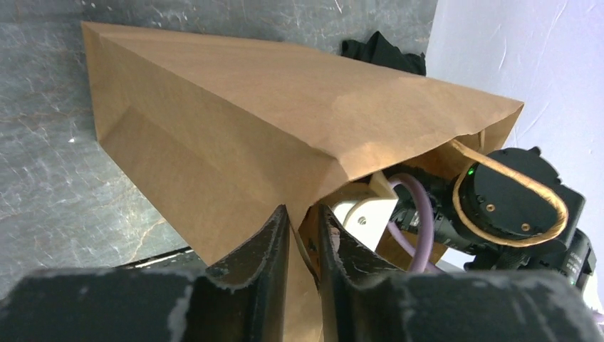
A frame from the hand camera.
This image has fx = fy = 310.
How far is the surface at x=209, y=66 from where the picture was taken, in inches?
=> approx. 8 in
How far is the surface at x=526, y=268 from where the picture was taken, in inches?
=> approx. 9 in
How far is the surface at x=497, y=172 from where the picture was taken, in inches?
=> approx. 8 in
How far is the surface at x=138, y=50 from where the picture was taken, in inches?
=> approx. 9 in
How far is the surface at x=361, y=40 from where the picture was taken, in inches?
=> approx. 23 in
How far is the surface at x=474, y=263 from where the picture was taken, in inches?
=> approx. 10 in
